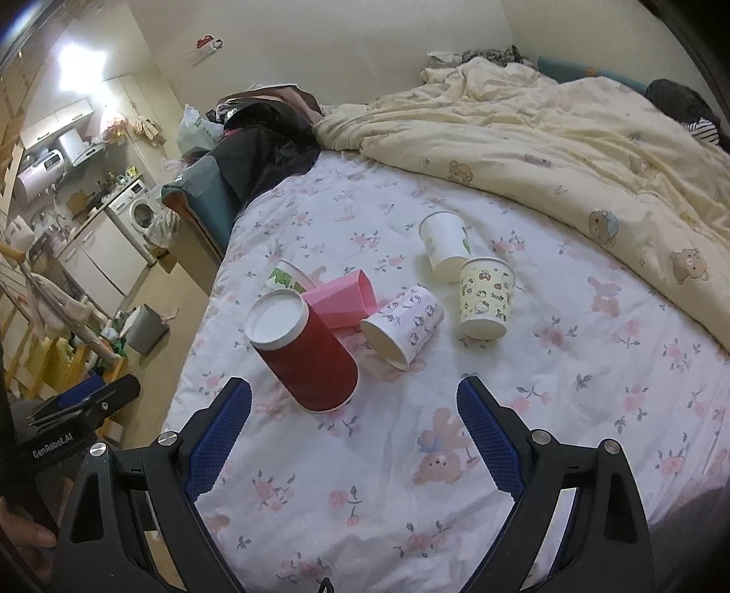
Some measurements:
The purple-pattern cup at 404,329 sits 26.6 cm from the camera.
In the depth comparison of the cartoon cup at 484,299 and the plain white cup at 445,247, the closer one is the cartoon cup.
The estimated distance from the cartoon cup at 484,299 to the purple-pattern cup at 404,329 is 8.8 cm.
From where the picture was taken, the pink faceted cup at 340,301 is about 32.6 cm away.
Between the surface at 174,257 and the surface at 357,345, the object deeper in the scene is the surface at 174,257.
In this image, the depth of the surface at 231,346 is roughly 40.0 cm.
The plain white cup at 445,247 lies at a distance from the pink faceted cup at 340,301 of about 14.7 cm.
